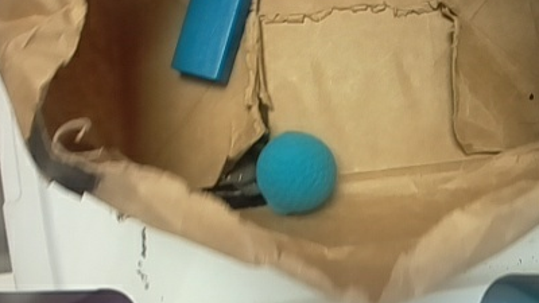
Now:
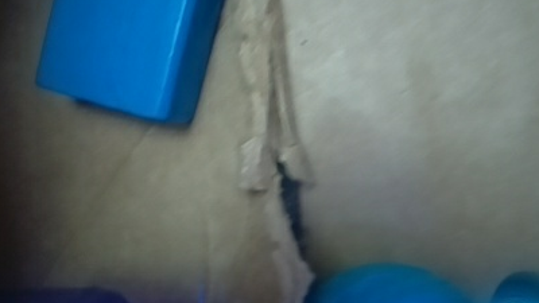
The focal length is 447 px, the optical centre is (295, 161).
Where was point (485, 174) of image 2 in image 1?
[342, 105]
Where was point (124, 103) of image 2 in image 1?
[204, 72]
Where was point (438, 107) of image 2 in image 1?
[323, 79]
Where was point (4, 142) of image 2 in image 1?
[150, 91]
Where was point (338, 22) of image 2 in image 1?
[284, 46]
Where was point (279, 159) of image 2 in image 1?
[259, 96]
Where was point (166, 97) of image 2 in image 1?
[219, 71]
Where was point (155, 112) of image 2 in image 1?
[213, 76]
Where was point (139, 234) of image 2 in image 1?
[204, 128]
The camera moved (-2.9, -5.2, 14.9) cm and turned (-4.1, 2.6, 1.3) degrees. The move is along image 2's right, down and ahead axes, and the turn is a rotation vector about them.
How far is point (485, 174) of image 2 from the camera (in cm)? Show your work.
Same point in image 1: (342, 105)
Lens distortion: small
With the camera's turn undone = (342, 105) rotated by (4.1, -2.6, -1.3) degrees = (320, 72)
Disparity in x = 320 - 485 = -165 px
Pixels from centre = 320 - 295 = 25 px
Depth = (focal length * move right - pixels from centre * move ahead) / disparity = (447 * (-2.9) - 25 * 14.9) / (-165) = (-1296.3 - 372.5) / (-165) = -1668.8 / (-165) = 10.1 cm
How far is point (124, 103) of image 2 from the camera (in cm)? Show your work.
Same point in image 1: (204, 72)
Lens distortion: small
With the camera's turn undone = (204, 72) rotated by (4.1, -2.6, -1.3) degrees = (178, 39)
Disparity in y = 39 - 103 = -64 px
Pixels from centre = 39 - 161 = -122 px
Depth = (focal length * move down - pixels from centre * move ahead) / disparity = (447 * (-5.2) - (-122) * 14.9) / (-64) = (-2324.4 - (-1817.8)) / (-64) = -506.6 / (-64) = 7.9 cm
